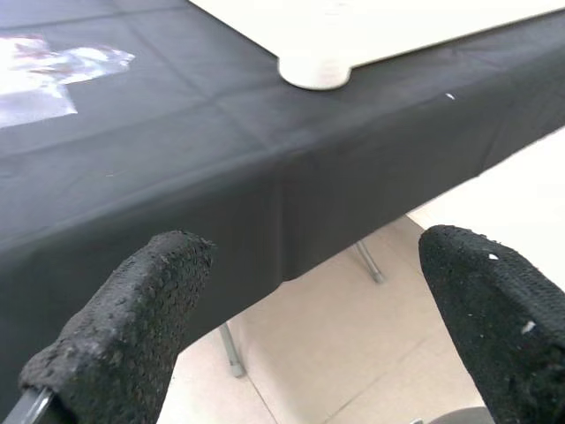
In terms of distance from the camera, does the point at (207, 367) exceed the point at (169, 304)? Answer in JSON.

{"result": true}

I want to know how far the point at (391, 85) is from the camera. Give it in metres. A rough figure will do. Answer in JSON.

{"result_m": 0.32}

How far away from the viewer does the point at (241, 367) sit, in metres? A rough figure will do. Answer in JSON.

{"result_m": 0.84}

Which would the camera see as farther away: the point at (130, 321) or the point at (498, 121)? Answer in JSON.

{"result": "point at (498, 121)"}

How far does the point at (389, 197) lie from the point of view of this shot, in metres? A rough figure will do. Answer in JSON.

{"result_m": 0.33}

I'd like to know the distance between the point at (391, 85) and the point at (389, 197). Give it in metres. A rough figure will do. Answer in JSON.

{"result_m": 0.10}

